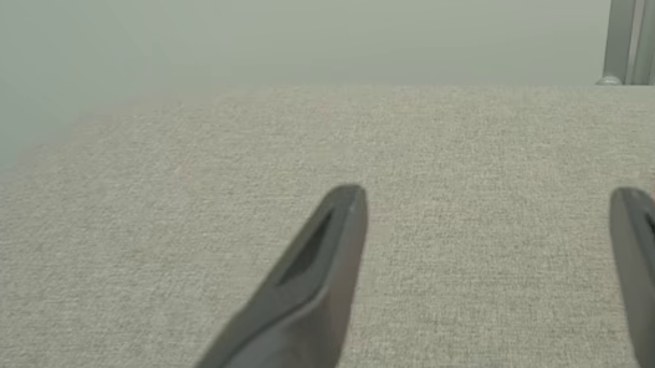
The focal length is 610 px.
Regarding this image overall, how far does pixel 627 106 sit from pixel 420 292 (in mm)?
235

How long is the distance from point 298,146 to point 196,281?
0.410 feet

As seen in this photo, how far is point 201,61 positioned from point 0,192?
457 millimetres

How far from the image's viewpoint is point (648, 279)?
0.080 metres

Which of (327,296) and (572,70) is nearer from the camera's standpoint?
(327,296)

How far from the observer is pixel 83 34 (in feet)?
2.822

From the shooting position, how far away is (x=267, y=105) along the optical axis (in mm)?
471

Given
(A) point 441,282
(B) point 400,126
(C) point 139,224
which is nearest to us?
(A) point 441,282

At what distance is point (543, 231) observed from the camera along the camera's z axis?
0.286 m

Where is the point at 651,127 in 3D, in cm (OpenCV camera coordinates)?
(21.0, -3.7, 36.2)

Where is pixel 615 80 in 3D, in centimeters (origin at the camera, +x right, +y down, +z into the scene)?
(37.5, -13.7, 73.7)

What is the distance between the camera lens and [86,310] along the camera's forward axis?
301 millimetres

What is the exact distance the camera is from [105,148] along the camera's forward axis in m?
0.448

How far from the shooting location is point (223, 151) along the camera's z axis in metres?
0.408

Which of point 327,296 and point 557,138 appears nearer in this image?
point 327,296

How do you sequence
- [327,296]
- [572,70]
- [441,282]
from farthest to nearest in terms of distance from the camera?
[572,70]
[441,282]
[327,296]

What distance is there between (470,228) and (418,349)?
8.0 centimetres

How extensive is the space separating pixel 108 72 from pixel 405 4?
41.0 centimetres

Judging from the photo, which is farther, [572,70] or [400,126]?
[572,70]

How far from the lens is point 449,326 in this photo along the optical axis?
0.249 metres

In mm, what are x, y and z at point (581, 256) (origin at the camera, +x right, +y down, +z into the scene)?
(118, 35, 268)

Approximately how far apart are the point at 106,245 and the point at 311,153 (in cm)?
12.1

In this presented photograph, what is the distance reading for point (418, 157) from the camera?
364mm
